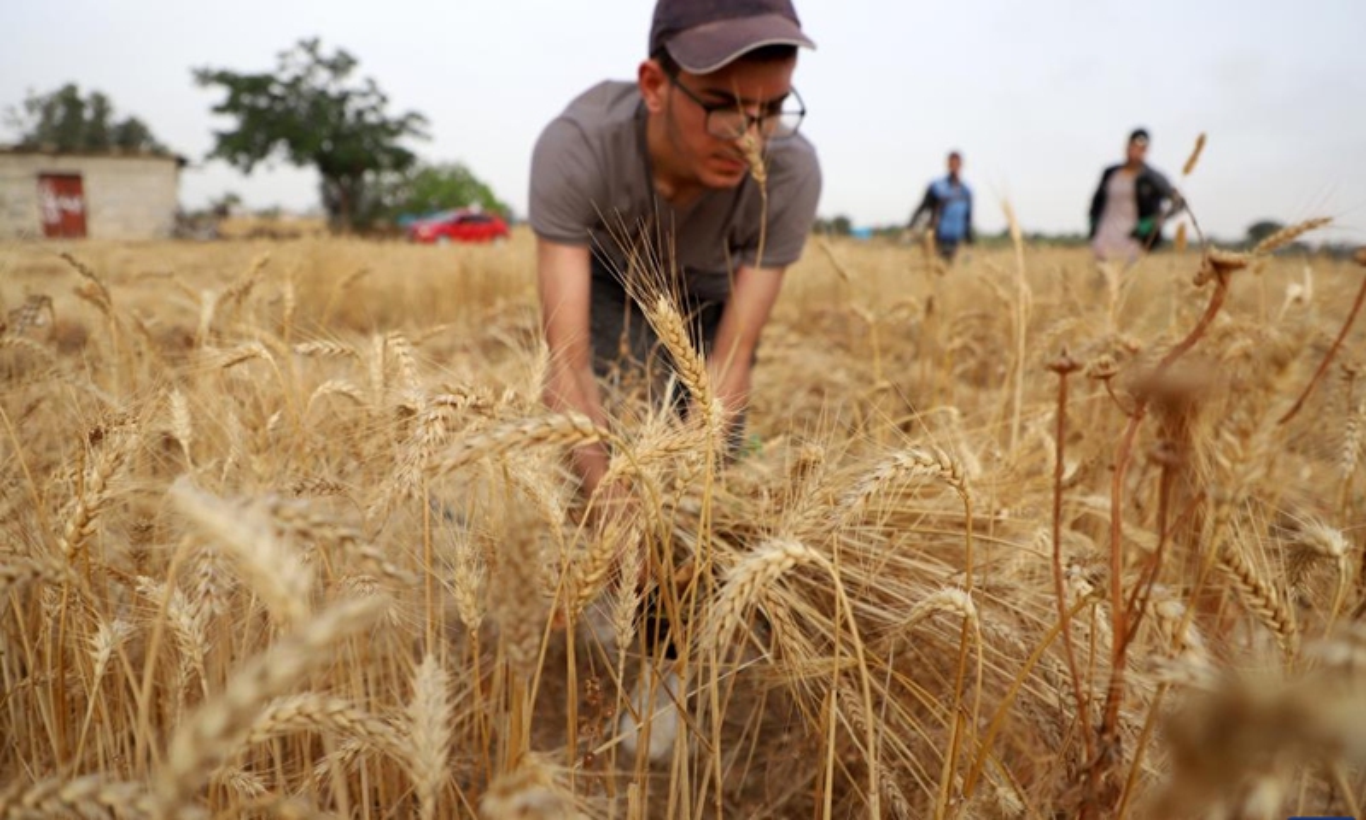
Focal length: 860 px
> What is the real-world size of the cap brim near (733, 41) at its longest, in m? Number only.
0.18
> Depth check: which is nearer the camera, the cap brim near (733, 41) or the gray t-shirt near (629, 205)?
cap brim
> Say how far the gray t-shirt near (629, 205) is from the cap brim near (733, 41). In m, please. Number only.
0.34
